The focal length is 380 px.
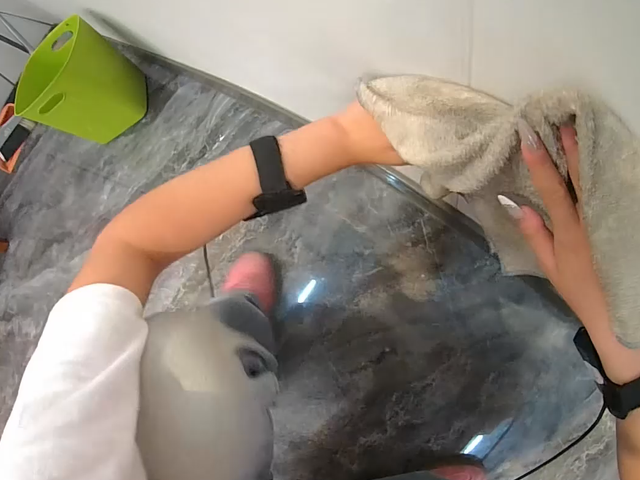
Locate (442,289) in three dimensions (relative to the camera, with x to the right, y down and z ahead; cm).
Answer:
(19.7, 7.6, 58.1)

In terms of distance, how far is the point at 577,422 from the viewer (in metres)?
0.466

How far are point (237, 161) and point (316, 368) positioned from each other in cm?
42.8

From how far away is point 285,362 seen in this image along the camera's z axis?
2.105ft

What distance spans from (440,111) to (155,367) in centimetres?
25.3

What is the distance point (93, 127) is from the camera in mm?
780

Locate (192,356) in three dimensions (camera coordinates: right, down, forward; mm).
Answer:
(-73, 66, 201)

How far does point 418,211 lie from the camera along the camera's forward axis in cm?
62.1

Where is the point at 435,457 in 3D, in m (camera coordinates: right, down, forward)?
(0.196, 0.350, 0.527)

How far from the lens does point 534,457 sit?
18.79 inches

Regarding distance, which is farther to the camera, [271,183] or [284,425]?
[284,425]

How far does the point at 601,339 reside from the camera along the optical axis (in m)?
0.208

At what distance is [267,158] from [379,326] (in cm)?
38.7

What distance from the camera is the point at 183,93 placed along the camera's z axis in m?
0.831

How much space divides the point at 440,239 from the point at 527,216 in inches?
14.58

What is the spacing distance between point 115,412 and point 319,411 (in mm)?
512

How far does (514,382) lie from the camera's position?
51.9 cm

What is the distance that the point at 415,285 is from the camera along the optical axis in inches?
23.51

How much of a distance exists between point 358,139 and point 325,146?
2.9 centimetres
